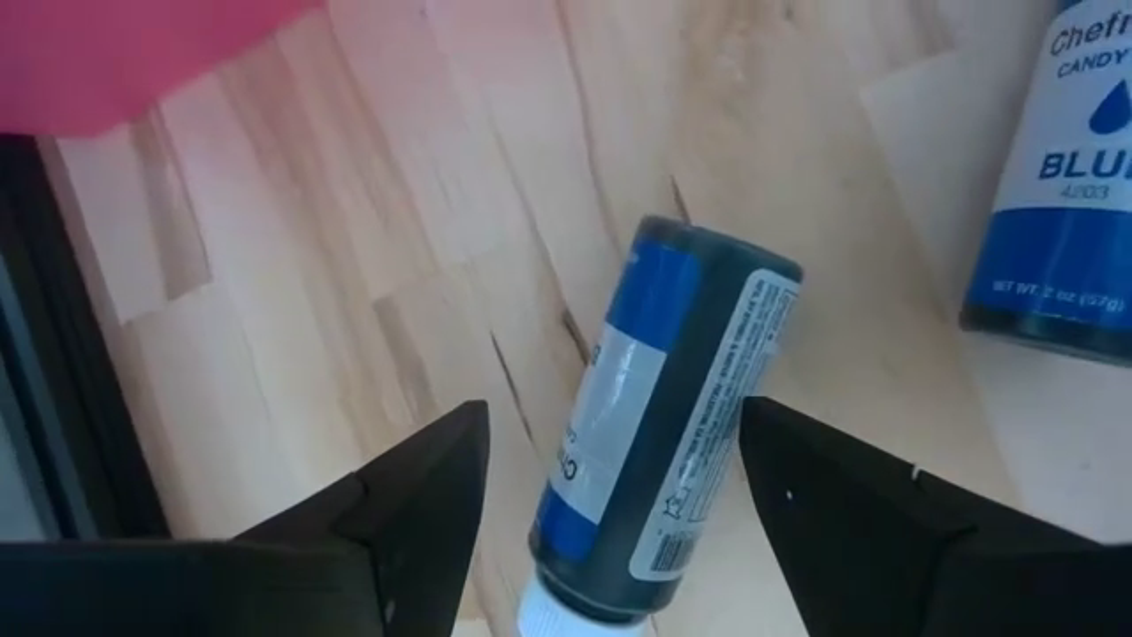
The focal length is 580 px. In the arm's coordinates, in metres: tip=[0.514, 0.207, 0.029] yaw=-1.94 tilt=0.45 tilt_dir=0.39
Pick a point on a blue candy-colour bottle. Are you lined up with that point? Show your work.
Blue candy-colour bottle: at (664, 416)
Going straight down, the gripper lands at: (622, 424)
Offset right in the picture ≈ 0.008 m
Offset up in the picture ≈ 0.003 m
Picture right, in the arm's axes = (cos(yaw), sin(yaw)) = (cos(-1.94), sin(-1.94)) = (-0.361, -0.933)
Picture up, in the arm's axes = (-sin(yaw), cos(yaw)) = (0.933, -0.361)
Move = offset right · picture right + offset up · picture up = 0.008 · (-0.361, -0.933) + 0.003 · (0.933, -0.361) = (0.000, -0.009) m
Target = tip + move = (0.514, 0.207) + (0.000, -0.009) = (0.514, 0.198) m
Length of the move = √(0.000² + (-0.009)²) = 0.009 m
Lined up (within 0.02 m)? 0.009 < 0.02, so yes
